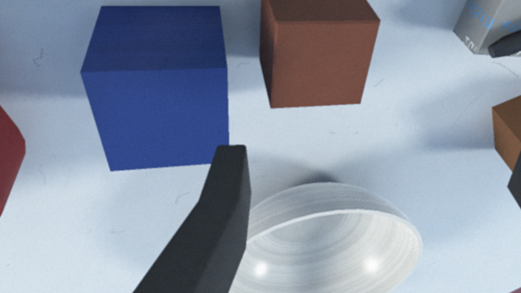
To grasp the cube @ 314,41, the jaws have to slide left.
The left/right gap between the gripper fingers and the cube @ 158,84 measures 7.8 cm left.
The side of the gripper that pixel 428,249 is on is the right.
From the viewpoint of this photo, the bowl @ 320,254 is 33.2 cm away.
